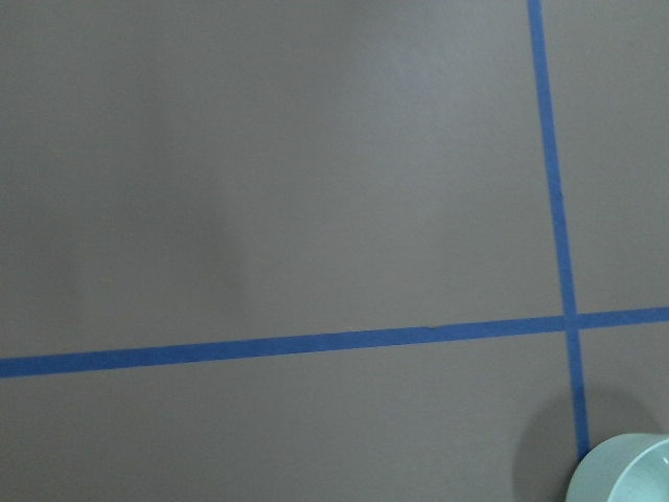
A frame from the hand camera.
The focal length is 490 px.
Prompt: how far away is the surface at 420,178 from the camera in this shot
Measure in centimetres.
Response: 35.7

Prompt: Report the point-to-point distance between the surface at 420,178 and the surface at 188,63. Measure in centimetres.
Response: 18.1

Prompt: In three-dimensional space, how far apart are the surface at 269,220 and the surface at 609,282 (centimetres)?
Response: 27.2

Prompt: Seen from the camera, which is farther off, the surface at 318,344 or the surface at 609,282?
Response: surface at 609,282

